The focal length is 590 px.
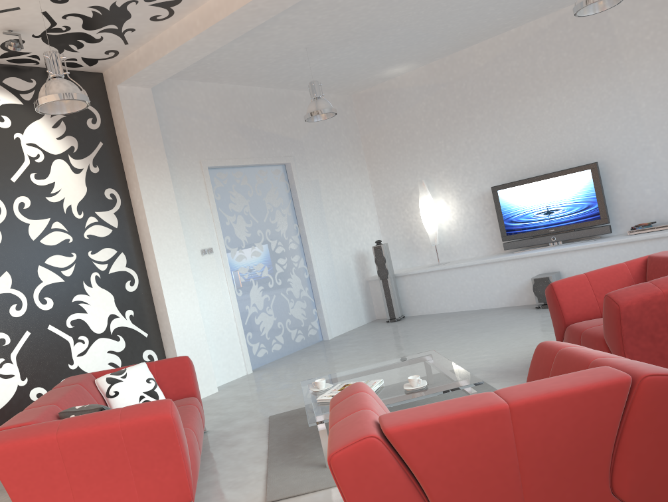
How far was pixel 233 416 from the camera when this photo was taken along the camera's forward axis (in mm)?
5162

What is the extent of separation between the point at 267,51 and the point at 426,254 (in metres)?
3.97

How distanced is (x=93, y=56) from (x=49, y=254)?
1.91 m

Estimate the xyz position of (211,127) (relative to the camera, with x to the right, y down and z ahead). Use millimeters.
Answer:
(-1466, -1478, 7047)

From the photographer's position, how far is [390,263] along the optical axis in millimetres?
8490

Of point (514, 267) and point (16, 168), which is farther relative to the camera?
point (514, 267)

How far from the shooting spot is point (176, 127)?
21.8ft

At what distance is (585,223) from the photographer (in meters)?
7.22

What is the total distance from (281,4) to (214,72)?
86.5 inches

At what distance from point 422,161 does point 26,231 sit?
549cm

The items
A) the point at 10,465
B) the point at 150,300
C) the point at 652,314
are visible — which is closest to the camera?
the point at 10,465

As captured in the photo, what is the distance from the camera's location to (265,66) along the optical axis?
22.9 feet

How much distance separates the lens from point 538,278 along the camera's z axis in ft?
22.9

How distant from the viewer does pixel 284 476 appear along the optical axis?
3513 mm

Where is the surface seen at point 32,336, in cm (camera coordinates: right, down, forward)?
(-263, 75, 513)

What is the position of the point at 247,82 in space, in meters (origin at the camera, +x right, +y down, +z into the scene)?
(-1.10, -2.13, 7.45)

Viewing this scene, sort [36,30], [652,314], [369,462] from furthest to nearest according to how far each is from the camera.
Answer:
1. [36,30]
2. [652,314]
3. [369,462]

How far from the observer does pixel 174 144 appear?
21.6 ft

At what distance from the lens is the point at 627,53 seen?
6.88 m

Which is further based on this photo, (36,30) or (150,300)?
(150,300)

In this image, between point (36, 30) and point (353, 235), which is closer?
point (36, 30)

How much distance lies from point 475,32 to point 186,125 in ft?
12.4

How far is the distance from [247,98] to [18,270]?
143 inches
